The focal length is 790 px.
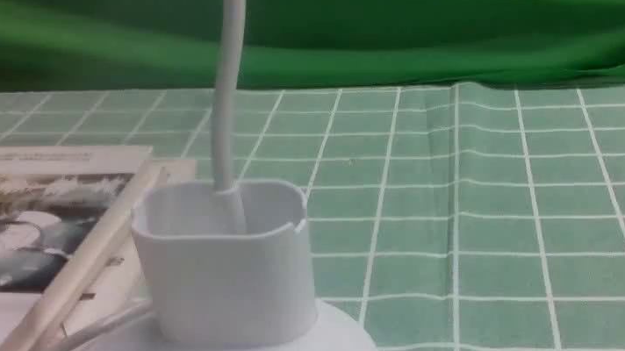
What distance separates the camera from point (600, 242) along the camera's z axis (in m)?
0.434

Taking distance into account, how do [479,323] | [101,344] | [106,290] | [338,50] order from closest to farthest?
[101,344] → [479,323] → [106,290] → [338,50]

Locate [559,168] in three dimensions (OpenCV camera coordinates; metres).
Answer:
(0.163, -0.006, 0.512)

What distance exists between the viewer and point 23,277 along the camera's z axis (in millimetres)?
397

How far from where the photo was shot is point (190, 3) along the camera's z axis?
670mm

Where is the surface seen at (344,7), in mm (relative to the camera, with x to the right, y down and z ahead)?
(27, -136, 659)

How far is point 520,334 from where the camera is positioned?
1.228 feet

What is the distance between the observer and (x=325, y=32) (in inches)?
26.44

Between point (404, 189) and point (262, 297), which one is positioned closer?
point (262, 297)

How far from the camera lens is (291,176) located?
539 millimetres

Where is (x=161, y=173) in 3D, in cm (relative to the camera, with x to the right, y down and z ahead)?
(-8.9, -0.1, 49.5)

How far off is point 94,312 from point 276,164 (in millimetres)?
183

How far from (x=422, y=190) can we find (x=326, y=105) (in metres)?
0.158

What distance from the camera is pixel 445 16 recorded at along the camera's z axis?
64.8 centimetres

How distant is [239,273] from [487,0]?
39.7 cm

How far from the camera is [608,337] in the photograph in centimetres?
36.6

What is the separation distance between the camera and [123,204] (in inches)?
17.85

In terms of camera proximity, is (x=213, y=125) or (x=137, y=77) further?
(x=137, y=77)

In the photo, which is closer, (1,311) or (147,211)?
(147,211)

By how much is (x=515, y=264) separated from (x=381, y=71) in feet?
0.916

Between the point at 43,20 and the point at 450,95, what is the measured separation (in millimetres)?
334

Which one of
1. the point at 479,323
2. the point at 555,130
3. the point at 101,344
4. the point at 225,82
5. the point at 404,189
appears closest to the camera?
the point at 225,82

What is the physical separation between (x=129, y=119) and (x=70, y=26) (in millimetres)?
110
